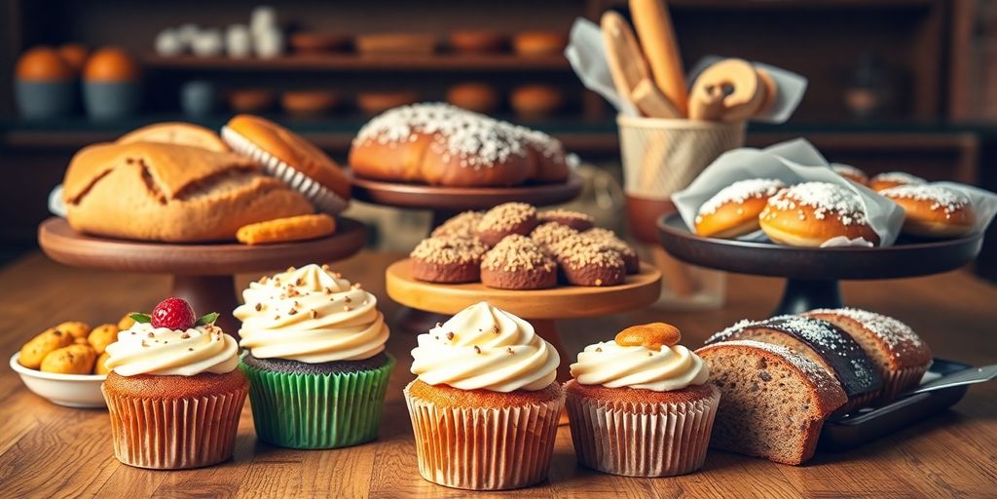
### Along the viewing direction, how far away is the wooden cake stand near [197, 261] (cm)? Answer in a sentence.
The wooden cake stand near [197, 261] lies at roughly 103.6 cm from the camera.

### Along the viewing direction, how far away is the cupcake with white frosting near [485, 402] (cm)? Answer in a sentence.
The cupcake with white frosting near [485, 402] lies at roughly 87.6 cm from the camera.

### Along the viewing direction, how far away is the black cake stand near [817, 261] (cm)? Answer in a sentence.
The black cake stand near [817, 261] lies at roughly 101.1 cm from the camera.

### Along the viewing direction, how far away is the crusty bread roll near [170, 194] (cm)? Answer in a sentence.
The crusty bread roll near [170, 194] lies at roughly 104.8 cm from the camera.

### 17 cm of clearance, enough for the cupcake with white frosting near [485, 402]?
yes

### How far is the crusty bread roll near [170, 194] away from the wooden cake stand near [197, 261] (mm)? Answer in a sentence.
The straight-line distance between the crusty bread roll near [170, 194] and the wooden cake stand near [197, 261] is 44 mm.

